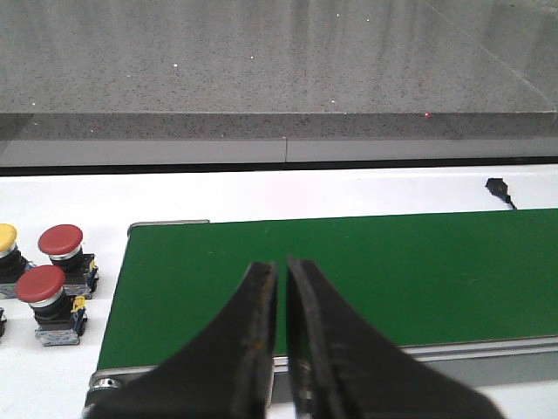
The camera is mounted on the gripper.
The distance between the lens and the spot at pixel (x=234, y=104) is 57.1 centimetres.
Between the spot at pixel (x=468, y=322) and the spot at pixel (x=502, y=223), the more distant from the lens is the spot at pixel (x=502, y=223).
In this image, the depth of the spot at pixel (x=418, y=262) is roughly 40.3 centimetres.
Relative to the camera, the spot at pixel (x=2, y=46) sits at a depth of 68.3 centimetres.
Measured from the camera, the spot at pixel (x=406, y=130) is 59.7 centimetres away.
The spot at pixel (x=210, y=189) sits 58.1 centimetres from the camera.
